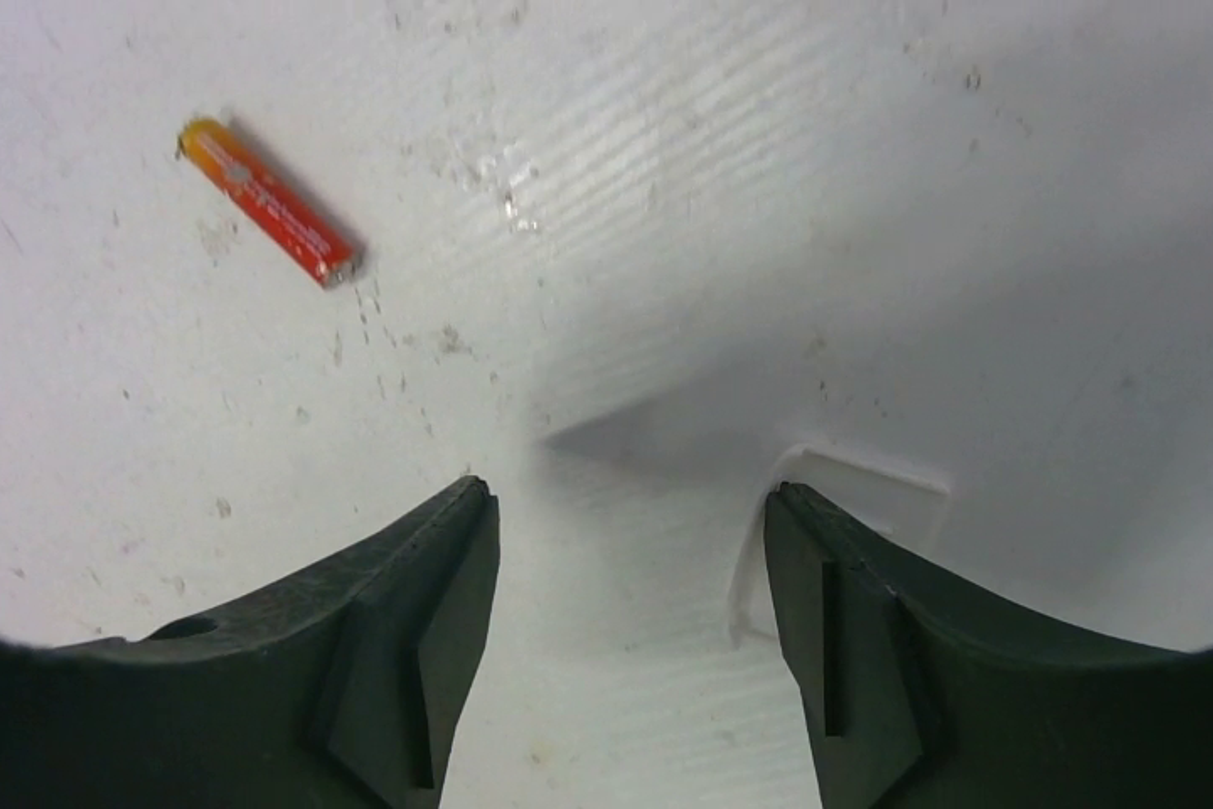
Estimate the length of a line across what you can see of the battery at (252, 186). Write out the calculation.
Real size ~ 4.4 cm
Edges: (187, 125), (349, 277)
Apparent size = sqrt((349 - 187)**2 + (277 - 125)**2) = 222 px
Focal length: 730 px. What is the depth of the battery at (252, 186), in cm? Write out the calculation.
Distance from the camera = focal length * real size / apparent size = 730 * 4.4 / 222 = 14.5 cm
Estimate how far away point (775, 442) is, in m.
0.148
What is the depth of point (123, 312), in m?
0.184
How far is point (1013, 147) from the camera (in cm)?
12.0
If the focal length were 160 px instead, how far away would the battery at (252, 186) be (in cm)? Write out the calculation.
Distance from the camera = focal length * real size / apparent size = 160 * 4.4 / 222 = 3.2 cm
